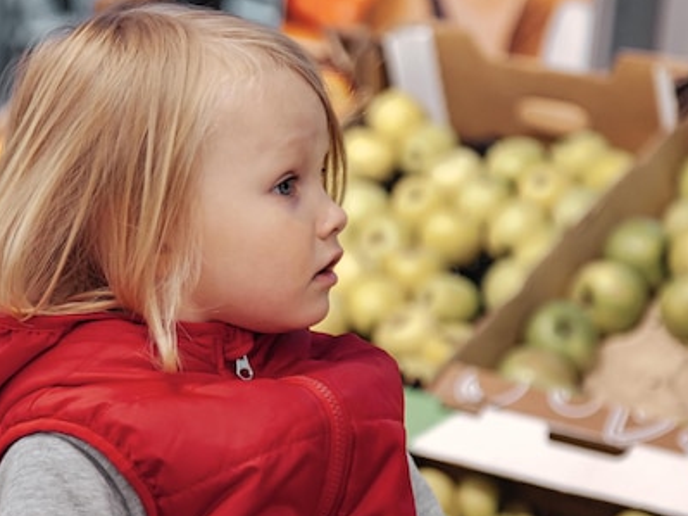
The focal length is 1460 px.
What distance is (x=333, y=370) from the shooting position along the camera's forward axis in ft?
3.92

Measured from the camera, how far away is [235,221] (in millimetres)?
1128

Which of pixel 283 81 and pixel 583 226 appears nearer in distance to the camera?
pixel 283 81

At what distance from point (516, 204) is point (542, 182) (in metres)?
0.10

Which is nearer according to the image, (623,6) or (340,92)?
(340,92)

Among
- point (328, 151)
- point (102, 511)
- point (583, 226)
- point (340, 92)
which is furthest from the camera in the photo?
point (340, 92)

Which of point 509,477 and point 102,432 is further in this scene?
point 509,477

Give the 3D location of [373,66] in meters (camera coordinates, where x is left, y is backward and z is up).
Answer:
(-0.07, -3.46, 0.45)

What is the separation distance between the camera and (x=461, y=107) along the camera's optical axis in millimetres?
3446

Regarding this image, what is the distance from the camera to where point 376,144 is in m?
3.31

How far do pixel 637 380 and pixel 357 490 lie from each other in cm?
156

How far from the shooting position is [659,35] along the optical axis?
5.11 metres

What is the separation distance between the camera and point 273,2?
5.17 meters

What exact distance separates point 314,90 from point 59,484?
1.24 ft

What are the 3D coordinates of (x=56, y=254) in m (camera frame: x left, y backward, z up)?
(0.23, -1.16, 0.00)

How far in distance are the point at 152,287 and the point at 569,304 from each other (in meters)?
1.68

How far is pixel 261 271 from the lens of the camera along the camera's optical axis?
3.73 feet

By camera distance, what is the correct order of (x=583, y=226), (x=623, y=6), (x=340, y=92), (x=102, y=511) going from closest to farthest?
(x=102, y=511), (x=583, y=226), (x=340, y=92), (x=623, y=6)

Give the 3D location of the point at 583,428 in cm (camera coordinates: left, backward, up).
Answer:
(-35, -214, -25)

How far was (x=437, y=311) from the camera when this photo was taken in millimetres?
2846

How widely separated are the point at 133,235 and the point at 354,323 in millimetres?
1740

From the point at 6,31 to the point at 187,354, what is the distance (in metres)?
3.39

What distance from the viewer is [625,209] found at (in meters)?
2.95
